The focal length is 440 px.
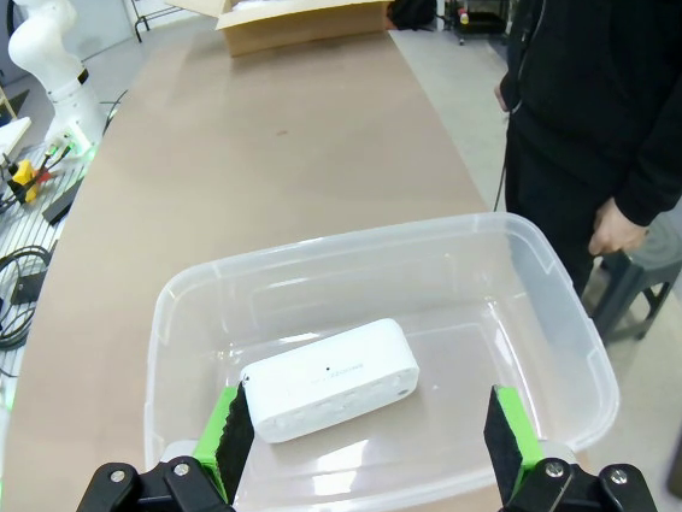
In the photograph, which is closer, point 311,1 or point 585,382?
point 585,382

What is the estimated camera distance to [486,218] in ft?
1.177

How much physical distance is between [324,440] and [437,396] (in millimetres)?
107

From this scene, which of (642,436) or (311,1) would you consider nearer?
(311,1)

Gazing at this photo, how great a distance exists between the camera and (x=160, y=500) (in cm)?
8.5

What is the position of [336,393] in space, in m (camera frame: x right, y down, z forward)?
(-0.003, 0.100, 0.306)

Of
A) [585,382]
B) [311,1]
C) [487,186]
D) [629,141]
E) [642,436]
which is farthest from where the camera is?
[487,186]

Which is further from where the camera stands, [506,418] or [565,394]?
[565,394]

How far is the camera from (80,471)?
33.9 cm

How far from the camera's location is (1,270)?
71.6 centimetres

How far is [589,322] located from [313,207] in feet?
1.148

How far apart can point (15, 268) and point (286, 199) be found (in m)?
0.655

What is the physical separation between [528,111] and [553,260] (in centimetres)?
39.6

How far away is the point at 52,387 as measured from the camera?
0.403 meters

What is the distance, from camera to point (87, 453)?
1.156 feet

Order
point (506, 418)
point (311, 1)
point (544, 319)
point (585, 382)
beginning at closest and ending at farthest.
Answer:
point (506, 418)
point (585, 382)
point (544, 319)
point (311, 1)

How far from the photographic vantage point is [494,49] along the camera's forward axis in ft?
8.941

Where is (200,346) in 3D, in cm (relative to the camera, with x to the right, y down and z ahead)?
(-13.1, 8.3, 38.6)

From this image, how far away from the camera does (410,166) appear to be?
57.1 cm

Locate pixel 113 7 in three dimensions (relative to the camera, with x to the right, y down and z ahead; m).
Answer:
(-2.338, -2.585, 3.555)

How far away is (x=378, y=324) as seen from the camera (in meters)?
0.339

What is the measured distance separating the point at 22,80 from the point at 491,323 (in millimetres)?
5359

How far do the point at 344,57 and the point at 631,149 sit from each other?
56.5 centimetres
